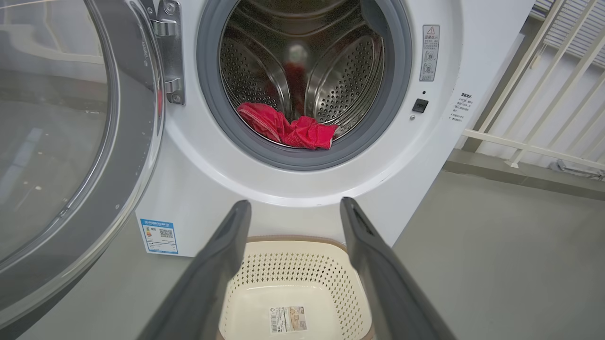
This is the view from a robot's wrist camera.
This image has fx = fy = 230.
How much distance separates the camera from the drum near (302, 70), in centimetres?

66.1

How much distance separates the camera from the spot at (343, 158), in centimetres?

43.4

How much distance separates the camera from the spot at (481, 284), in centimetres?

66.5

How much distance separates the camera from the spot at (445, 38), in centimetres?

33.5

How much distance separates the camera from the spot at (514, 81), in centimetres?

114.1

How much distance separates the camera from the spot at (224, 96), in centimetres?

37.0

